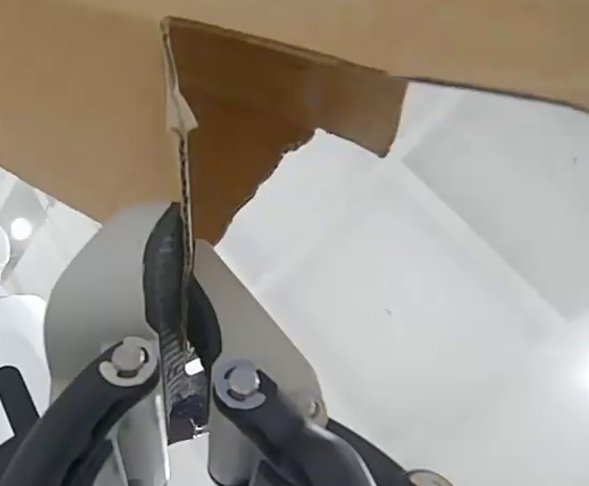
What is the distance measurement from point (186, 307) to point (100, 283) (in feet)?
0.081

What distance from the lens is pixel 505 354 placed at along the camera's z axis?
192.62 inches

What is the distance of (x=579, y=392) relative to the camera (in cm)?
476.4

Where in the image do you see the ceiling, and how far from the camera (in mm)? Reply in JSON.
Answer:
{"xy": [581, 273], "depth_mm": 4759}

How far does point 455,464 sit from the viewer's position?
5.018 meters

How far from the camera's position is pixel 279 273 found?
549.3 cm

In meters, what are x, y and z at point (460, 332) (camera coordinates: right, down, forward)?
(1.501, 0.826, 4.985)

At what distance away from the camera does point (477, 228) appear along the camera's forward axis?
496.1cm

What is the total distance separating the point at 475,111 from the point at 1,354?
5079 millimetres

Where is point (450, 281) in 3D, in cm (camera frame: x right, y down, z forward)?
(140.9, 35.6, 500.0)

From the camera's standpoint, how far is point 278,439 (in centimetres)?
7.6

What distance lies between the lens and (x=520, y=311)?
4852 millimetres

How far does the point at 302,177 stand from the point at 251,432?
5.348 meters

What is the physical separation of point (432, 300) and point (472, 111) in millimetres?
1759

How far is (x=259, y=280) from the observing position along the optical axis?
5.550 meters
